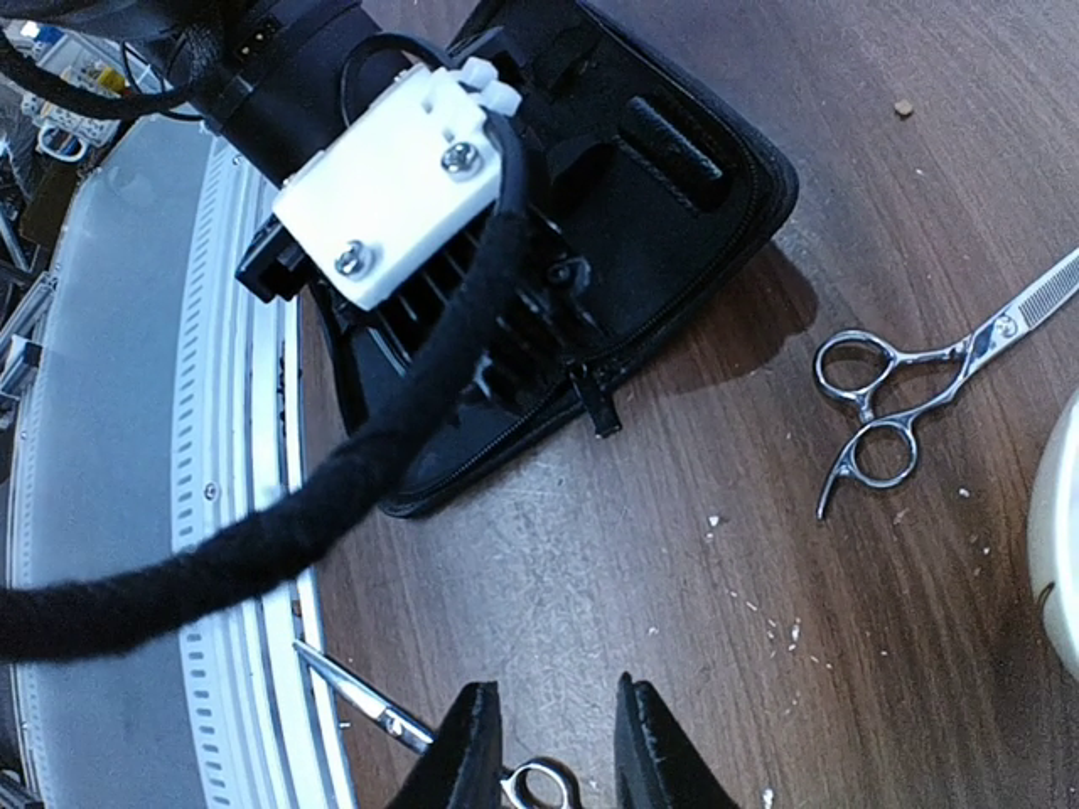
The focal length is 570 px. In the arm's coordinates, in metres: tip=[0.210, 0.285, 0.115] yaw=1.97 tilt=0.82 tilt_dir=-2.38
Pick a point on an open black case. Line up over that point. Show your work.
Open black case: at (683, 177)
Going straight down, the gripper lands at: (666, 650)
Error right in the image ≈ 0.027 m
Error up in the image ≈ 0.160 m
Image right, in the arm's axes = (cos(yaw), sin(yaw)) = (cos(1.97), sin(1.97)) = (-0.389, 0.921)
Image up, in the arm's axes = (-sin(yaw), cos(yaw)) = (-0.921, -0.389)
Move = error right × image right + error up × image up = 0.027 × (-0.389, 0.921) + 0.160 × (-0.921, -0.389) = (-0.158, -0.037) m
New position = tip + move = (0.210, 0.285) + (-0.158, -0.037) = (0.052, 0.248) m
Distance to move = √((-0.158)² + (-0.037)²) = 0.162 m
Lined up already (within 0.02 m)? 0.162 ≥ 0.02, so no
